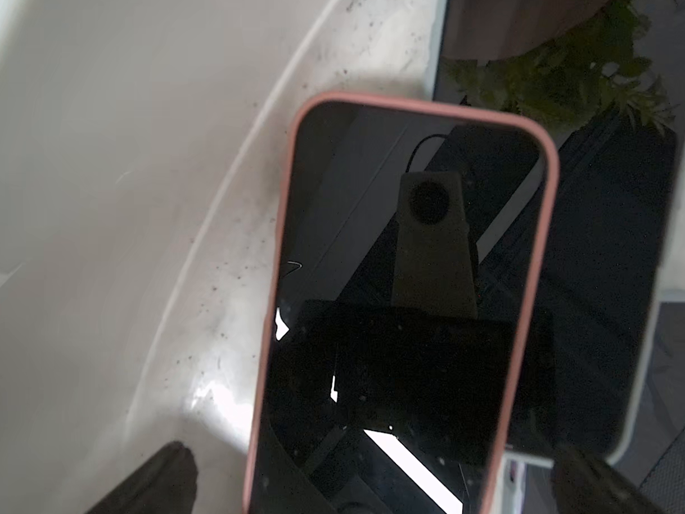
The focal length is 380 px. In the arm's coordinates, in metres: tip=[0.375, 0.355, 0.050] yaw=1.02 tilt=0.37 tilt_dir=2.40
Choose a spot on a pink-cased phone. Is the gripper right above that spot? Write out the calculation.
Pink-cased phone: at (401, 338)
Going straight down, the gripper lands at: (372, 419)
Offset right in the image ≈ 0.008 m
Offset up in the image ≈ 0.024 m
Image right, in the arm's axes = (cos(yaw), sin(yaw)) = (cos(1.02), sin(1.02)) = (0.523, 0.852)
Image up, in the arm's axes = (-sin(yaw), cos(yaw)) = (-0.852, 0.523)
Move = offset right × image right + offset up × image up = 0.008 × (0.523, 0.852) + 0.024 × (-0.852, 0.523) = (-0.016, 0.019) m
Target = tip + move = (0.375, 0.355) + (-0.016, 0.019) = (0.359, 0.374) m
Distance to move = √((-0.016)² + 0.019²) = 0.025 m
Lined up (within 0.02 m)? 0.025 ≥ 0.02, so no
